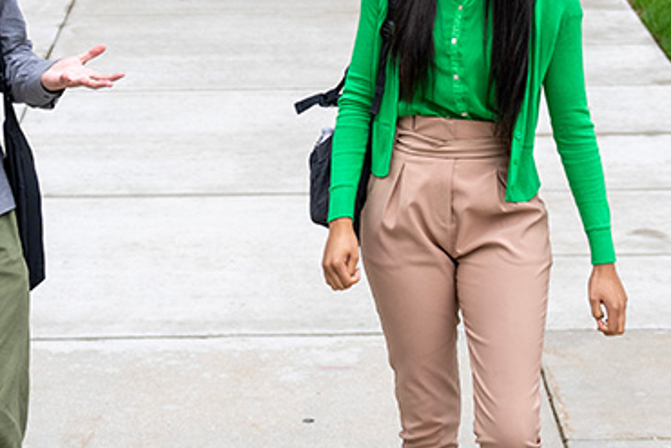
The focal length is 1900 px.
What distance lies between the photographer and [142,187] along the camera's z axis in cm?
827

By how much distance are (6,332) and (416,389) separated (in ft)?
2.95

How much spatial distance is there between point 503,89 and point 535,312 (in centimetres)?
48

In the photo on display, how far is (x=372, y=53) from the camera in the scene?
4.16 metres

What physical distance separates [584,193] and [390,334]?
53 cm

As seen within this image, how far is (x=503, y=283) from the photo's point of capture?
407 centimetres

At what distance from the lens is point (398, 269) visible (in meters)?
4.12

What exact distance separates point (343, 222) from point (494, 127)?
38 centimetres

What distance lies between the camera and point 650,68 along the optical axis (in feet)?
33.0

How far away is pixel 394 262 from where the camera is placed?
13.5ft

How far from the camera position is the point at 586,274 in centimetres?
719

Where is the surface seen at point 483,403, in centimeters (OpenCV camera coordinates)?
(32, 38, 407)

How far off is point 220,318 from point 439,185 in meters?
2.76

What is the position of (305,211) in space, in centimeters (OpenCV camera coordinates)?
(-12, -5, 792)

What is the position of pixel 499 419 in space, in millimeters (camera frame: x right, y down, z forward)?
(346, 413, 4029)

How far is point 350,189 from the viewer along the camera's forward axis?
4164mm

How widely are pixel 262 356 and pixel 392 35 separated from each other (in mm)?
2444

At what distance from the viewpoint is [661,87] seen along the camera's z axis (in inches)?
383
